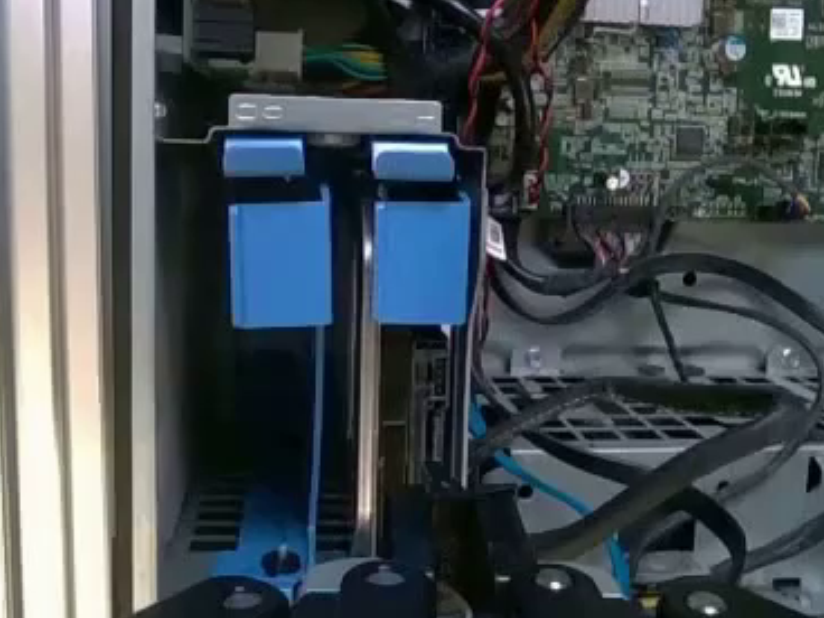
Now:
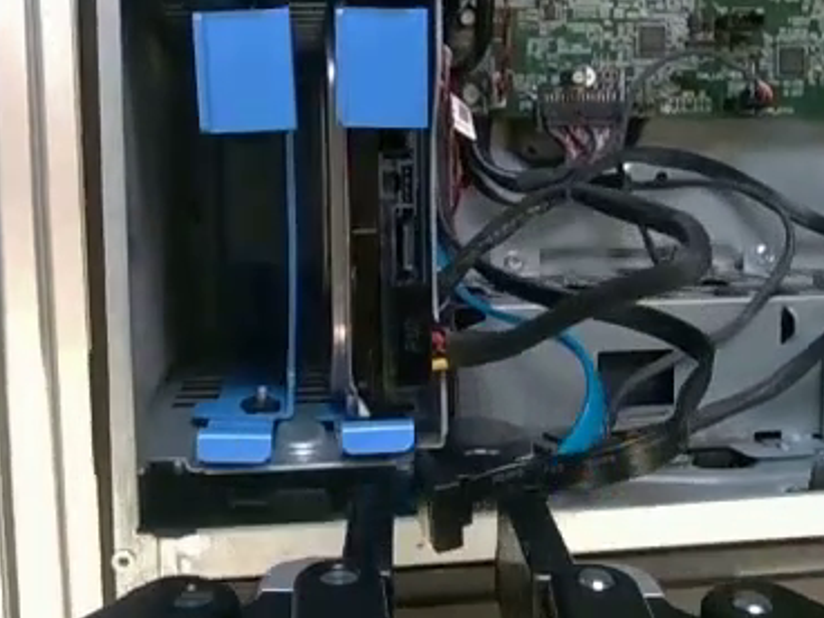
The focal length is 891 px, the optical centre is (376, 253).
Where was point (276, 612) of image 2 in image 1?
on the gripper
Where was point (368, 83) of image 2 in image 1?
[405, 279]
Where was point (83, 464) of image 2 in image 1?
[93, 544]
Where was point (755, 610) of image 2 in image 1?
on the gripper
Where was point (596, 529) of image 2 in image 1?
out of view
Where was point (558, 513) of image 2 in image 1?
out of view
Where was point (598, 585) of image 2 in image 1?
on the gripper
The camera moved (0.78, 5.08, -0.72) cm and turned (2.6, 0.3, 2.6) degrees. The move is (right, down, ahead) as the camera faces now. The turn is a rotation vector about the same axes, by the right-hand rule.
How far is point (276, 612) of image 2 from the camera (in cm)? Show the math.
Same point in image 1: it moves with the camera, so can't triangulate
Depth ~ 11.2 cm
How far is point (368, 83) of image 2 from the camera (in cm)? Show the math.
Same point in image 1: (405, 279)
Lens distortion: small
Corrected for the turn = (405, 279) rotated by (-2.6, -0.3, -2.6) degrees = (402, 318)
Parallax in y = 318 - 83 = 235 px
Pixels from centre = 318 - 253 = 65 px
Depth = (focal length * move down - pixels from centre * move ahead) / parallax = (891 * 5.08 - 65 * (-0.72)) / 235 = (4526.28 - (-46.8)) / 235 = 4573.08 / 235 = 19.5 cm
